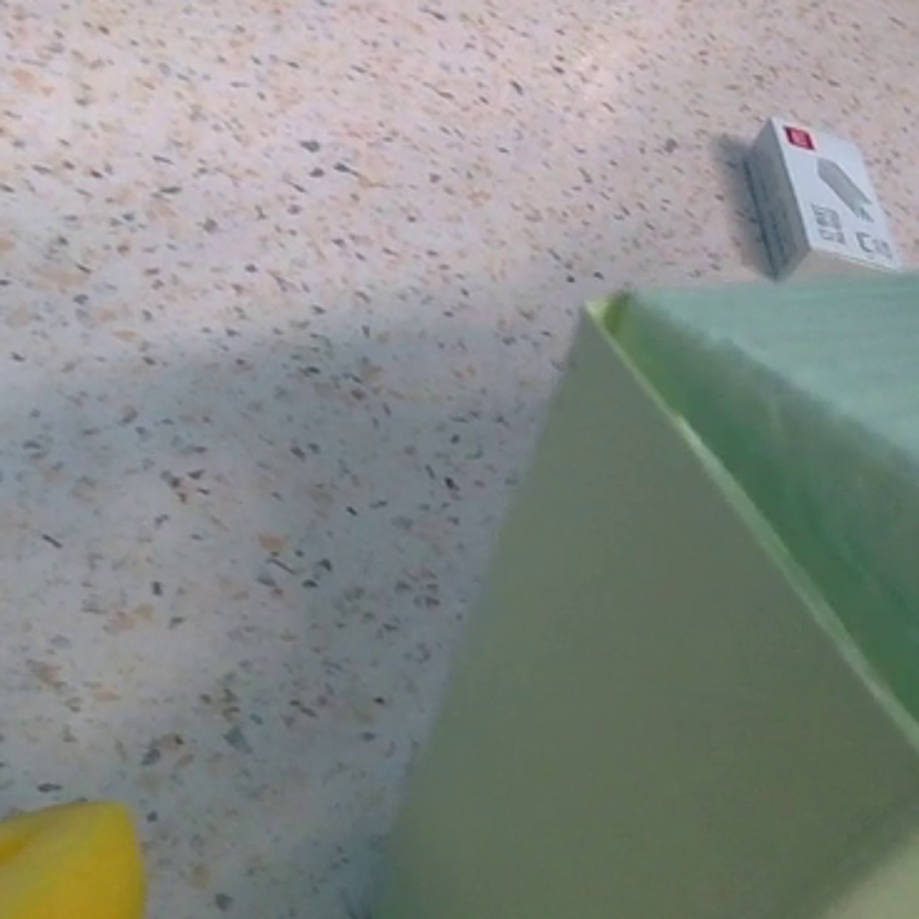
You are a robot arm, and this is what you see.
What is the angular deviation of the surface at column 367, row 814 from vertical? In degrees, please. 90
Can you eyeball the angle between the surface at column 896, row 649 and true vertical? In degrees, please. 11
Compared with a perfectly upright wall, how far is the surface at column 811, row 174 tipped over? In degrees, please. 88
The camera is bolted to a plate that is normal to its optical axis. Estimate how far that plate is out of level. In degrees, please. 40
